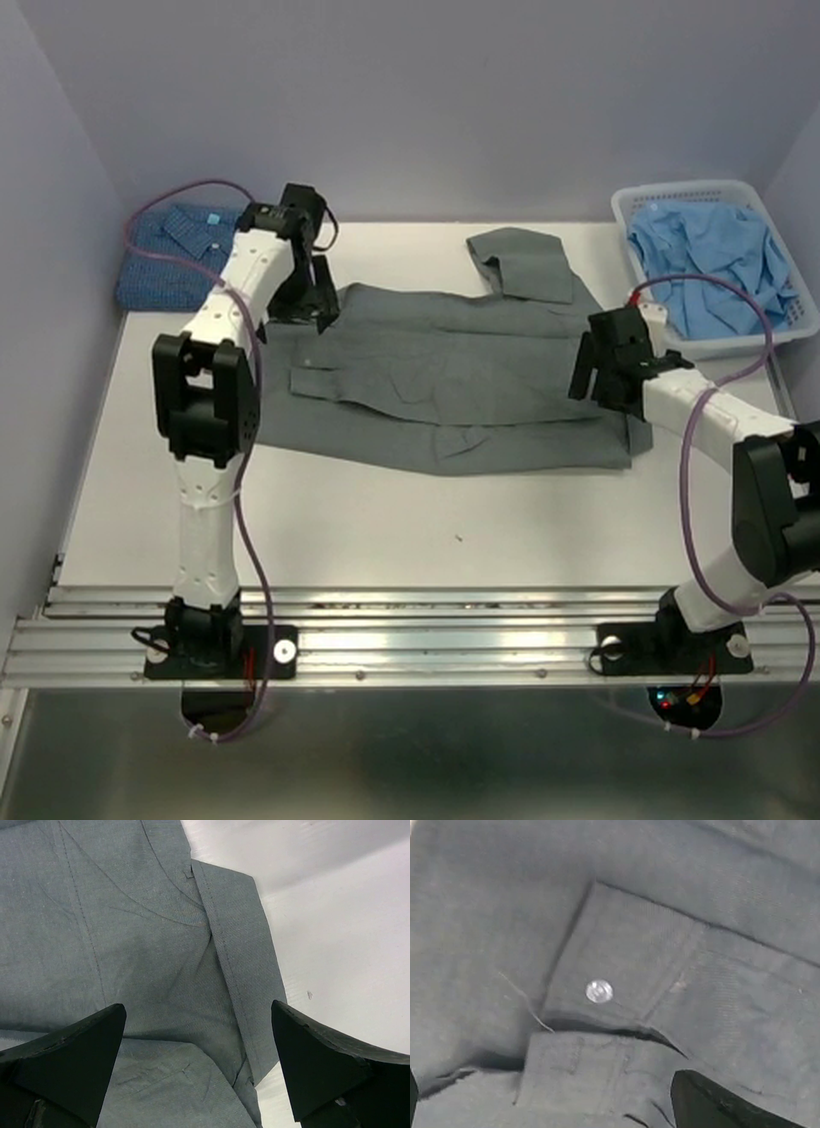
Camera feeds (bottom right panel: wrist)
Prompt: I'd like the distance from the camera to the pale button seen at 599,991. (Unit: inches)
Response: about 8.7 inches

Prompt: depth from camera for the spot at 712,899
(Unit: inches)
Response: about 7.9 inches

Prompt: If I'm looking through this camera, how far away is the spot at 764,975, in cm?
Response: about 21.4 centimeters

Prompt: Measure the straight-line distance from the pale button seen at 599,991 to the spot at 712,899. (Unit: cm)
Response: about 6.3 centimeters

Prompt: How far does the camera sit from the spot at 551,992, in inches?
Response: about 8.7 inches

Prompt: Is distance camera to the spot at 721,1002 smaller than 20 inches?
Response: yes

